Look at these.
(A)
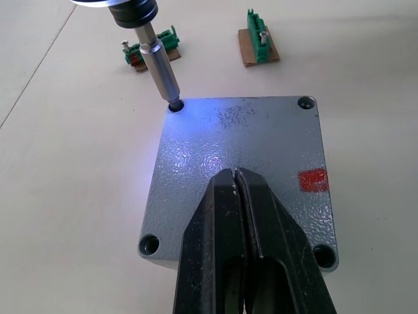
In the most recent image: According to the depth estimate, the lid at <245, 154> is 4.2 inches from the camera.
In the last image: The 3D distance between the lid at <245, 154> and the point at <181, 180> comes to 1.1 inches.
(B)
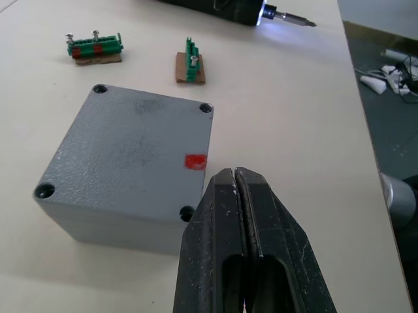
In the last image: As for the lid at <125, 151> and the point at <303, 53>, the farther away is the point at <303, 53>.
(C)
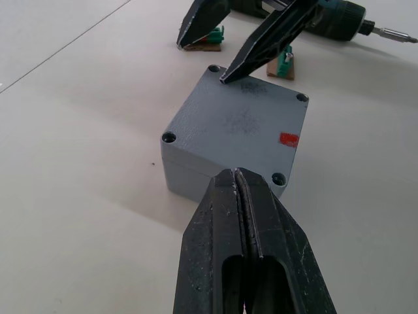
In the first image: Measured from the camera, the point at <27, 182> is 7.4 inches away.
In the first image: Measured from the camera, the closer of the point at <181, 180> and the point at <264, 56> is the point at <181, 180>.
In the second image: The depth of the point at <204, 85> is 9.8 inches.
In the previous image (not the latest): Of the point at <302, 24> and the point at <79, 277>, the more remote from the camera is the point at <302, 24>.
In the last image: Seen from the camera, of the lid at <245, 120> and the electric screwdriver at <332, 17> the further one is the electric screwdriver.
